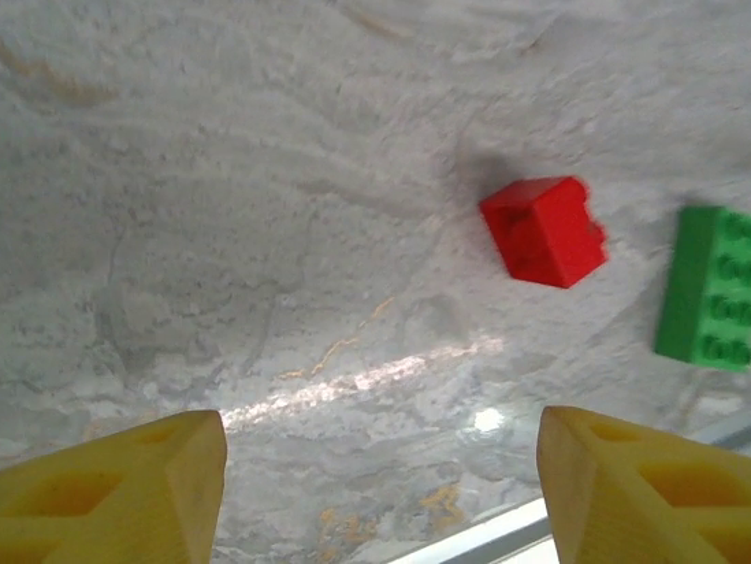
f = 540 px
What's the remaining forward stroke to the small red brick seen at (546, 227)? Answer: 8.3 centimeters from the fingertips.
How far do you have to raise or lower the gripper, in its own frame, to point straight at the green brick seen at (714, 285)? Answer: It's 3.7 centimeters down.
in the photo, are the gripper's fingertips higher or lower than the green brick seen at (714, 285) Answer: In the photo, the gripper's fingertips appear lower than the green brick seen at (714, 285).
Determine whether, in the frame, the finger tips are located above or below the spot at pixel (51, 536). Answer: In the frame, the finger tips are above the spot at pixel (51, 536).
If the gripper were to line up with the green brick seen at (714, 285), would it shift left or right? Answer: Looks like right.
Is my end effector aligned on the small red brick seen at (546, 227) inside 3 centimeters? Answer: Nope
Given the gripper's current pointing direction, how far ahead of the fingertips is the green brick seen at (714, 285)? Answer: 11.5 centimeters in the pointing direction.
